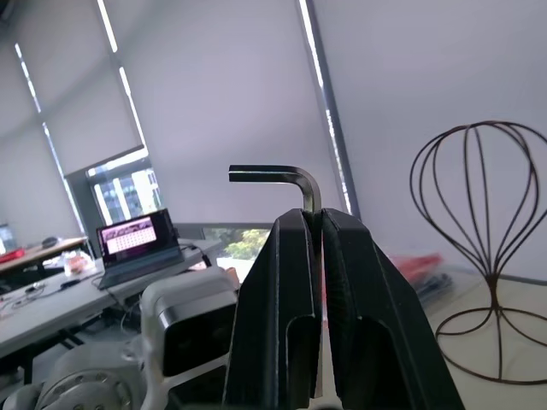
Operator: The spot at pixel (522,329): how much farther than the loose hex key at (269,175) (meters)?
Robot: 0.342 meters
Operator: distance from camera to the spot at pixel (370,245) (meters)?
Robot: 0.075 meters
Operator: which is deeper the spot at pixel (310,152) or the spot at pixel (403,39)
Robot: The spot at pixel (310,152)
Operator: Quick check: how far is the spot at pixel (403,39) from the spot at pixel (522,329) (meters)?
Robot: 0.555 meters
